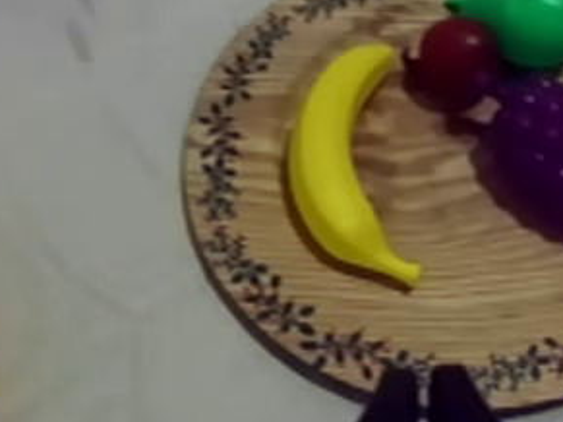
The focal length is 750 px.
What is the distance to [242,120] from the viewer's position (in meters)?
0.45

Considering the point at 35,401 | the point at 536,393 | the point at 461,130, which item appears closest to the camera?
the point at 536,393

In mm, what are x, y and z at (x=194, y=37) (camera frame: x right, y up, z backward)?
(-61, 117, -497)

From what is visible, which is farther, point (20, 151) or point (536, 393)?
point (20, 151)

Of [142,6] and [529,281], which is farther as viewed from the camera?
[142,6]

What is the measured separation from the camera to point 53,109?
47.5cm

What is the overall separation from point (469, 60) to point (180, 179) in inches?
7.12

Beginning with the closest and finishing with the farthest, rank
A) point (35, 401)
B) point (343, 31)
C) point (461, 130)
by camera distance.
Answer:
1. point (35, 401)
2. point (461, 130)
3. point (343, 31)

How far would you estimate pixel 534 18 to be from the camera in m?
0.42

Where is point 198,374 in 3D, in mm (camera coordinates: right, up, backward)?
(-44, -83, -376)

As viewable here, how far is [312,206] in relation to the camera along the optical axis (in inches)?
15.23

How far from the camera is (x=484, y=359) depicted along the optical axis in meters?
0.36

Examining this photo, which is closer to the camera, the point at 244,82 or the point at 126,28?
the point at 244,82

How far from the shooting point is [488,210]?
412mm

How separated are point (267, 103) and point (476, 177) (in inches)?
5.25

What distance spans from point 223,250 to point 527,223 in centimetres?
16.9

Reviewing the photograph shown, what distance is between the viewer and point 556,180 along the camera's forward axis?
1.235 feet

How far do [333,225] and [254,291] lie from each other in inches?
2.11

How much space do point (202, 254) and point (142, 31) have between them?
187mm

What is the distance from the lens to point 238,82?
0.46m

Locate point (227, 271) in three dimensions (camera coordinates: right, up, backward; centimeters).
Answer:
(-2.9, -3.2, -39.4)

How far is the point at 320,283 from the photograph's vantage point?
0.39 meters

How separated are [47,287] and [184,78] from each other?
16.2 centimetres
